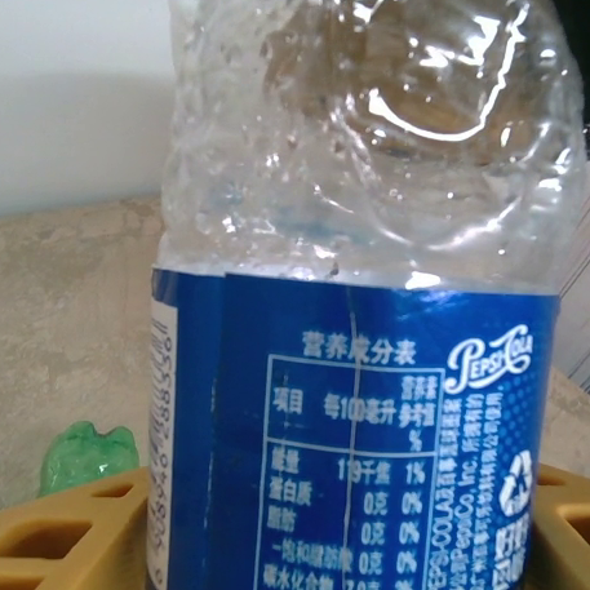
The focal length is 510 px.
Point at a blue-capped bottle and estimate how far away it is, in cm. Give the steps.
Pixel: (373, 178)
Edges: (154, 296), (557, 305)
Span in the image = sqrt((557 - 154)^2 + (305 - 296)^2) = 403 px
True span ≈ 4.9 cm
Distance = focal length * true span / span in the image = 510 * 4.9 / 403 = 6.2 cm
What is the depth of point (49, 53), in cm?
50.5
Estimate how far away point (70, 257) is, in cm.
54.4
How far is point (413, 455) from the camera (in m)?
0.053
